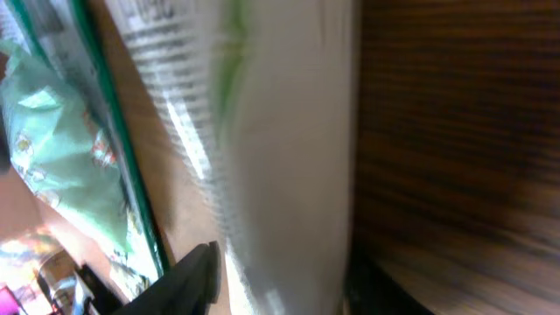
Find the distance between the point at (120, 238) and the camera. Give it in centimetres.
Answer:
19.4 centimetres.
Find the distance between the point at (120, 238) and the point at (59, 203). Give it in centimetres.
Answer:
Close to 4.7 centimetres.
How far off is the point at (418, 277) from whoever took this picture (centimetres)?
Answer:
Maybe 8.4 centimetres.
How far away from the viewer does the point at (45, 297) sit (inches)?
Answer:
The point at (45, 297) sits about 77.8 inches away.
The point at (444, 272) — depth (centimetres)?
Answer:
Approximately 7.9 centimetres.
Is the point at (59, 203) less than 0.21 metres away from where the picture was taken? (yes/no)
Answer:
Yes
